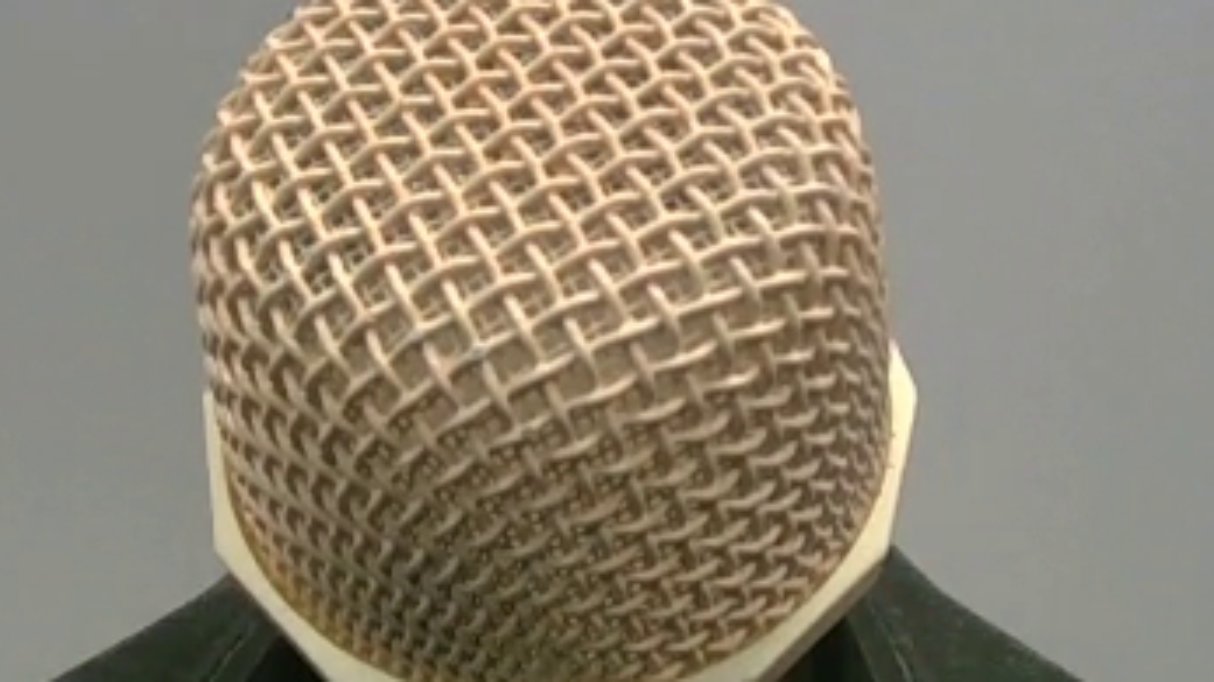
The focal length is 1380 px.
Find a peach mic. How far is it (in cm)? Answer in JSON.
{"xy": [558, 389], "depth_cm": 7.9}
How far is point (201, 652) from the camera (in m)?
0.10
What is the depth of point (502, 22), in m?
0.09
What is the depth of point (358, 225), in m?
0.08
